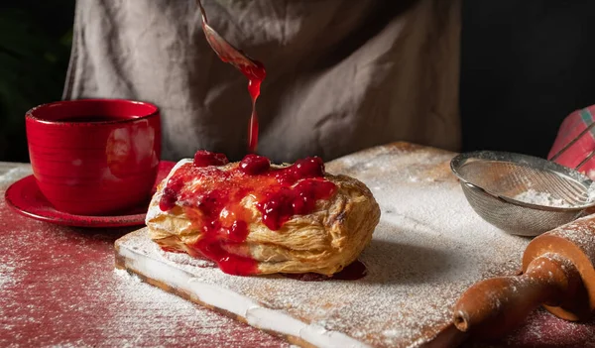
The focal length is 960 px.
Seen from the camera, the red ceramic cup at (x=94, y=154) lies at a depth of 25.2 inches.
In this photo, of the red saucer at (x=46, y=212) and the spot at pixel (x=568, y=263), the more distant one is the red saucer at (x=46, y=212).
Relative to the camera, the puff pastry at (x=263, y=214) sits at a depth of 22.2 inches.
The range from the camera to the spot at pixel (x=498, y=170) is 28.3 inches.
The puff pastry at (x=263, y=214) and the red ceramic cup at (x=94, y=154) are 5.6 inches apart.
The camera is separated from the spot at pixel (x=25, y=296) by 22.4 inches.
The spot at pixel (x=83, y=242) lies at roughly 25.6 inches from the camera.
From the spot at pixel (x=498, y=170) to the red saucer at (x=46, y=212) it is 13.1 inches.
